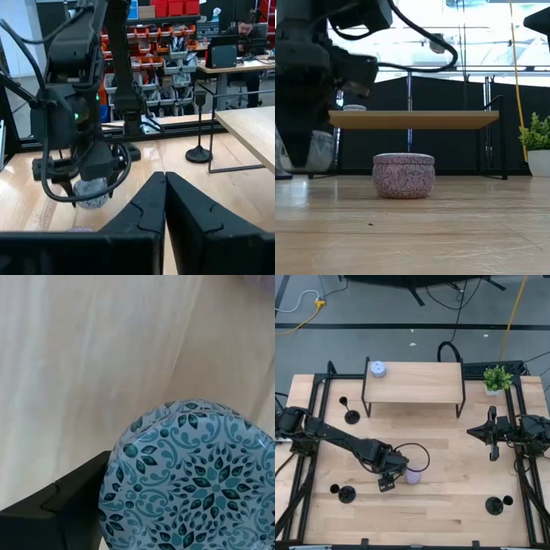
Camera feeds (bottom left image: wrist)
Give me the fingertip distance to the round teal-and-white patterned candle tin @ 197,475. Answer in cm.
The round teal-and-white patterned candle tin @ 197,475 is 3.7 cm away.
